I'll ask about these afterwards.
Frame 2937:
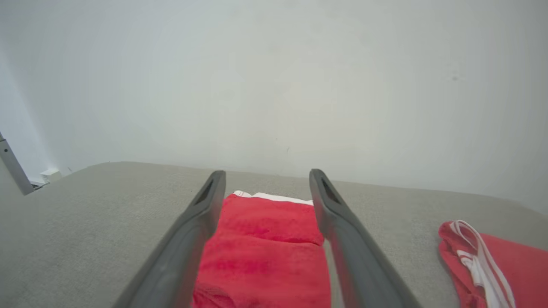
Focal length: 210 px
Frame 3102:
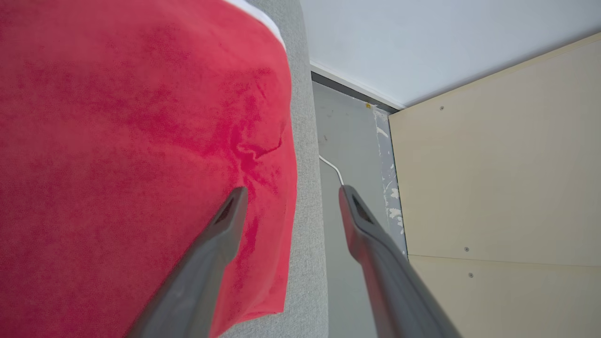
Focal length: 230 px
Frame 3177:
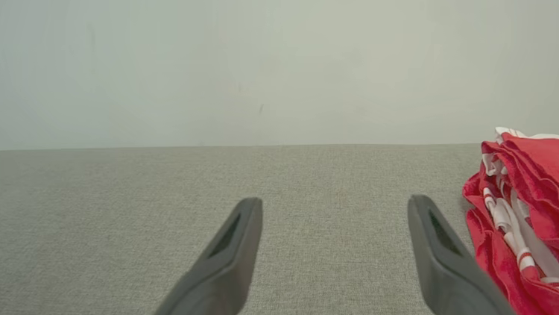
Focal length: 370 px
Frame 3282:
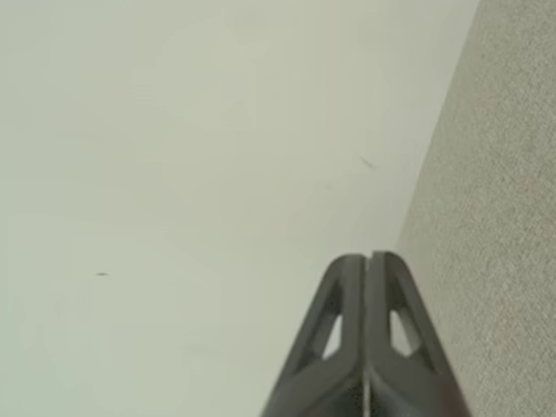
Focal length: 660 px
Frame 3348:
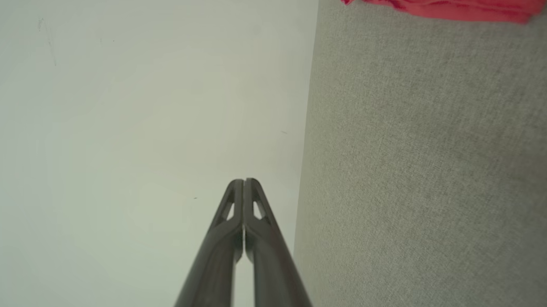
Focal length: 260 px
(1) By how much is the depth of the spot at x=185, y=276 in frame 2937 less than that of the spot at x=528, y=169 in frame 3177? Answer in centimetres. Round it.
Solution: 16 cm
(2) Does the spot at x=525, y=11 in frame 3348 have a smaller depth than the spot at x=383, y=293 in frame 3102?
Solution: No
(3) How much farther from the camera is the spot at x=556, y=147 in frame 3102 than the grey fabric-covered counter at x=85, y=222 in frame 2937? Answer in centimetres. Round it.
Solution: 17 cm
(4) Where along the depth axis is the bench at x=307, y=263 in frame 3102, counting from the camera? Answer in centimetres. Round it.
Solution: 19 cm
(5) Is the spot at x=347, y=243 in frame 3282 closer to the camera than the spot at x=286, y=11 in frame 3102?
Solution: No
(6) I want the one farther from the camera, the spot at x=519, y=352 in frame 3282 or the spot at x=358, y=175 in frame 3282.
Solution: The spot at x=358, y=175 in frame 3282
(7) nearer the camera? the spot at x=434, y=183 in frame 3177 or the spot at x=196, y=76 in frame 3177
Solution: The spot at x=434, y=183 in frame 3177
